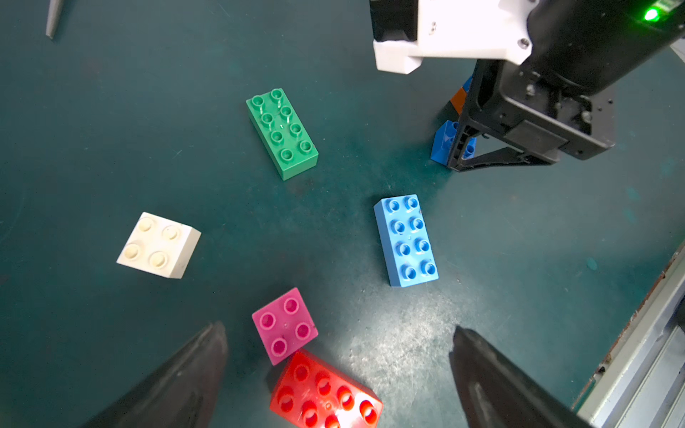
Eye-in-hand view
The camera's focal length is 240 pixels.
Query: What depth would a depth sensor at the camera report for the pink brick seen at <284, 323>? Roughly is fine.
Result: The pink brick seen at <284, 323> sits about 15 cm away.
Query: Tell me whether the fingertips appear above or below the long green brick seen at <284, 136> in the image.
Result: In the image, the fingertips are below the long green brick seen at <284, 136>.
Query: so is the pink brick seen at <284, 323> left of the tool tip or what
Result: Yes.
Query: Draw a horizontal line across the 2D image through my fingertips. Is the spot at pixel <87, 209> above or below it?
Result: The spot at pixel <87, 209> appears above the fingertips in the 2D image.
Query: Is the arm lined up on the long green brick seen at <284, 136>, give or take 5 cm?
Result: No.
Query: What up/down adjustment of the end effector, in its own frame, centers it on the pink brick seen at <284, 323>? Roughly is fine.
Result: The up/down move of the end effector in its own frame that lines it up with the pink brick seen at <284, 323> is 4 cm down.
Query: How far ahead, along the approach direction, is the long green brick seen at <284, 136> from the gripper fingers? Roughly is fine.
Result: About 13 cm, forward only.
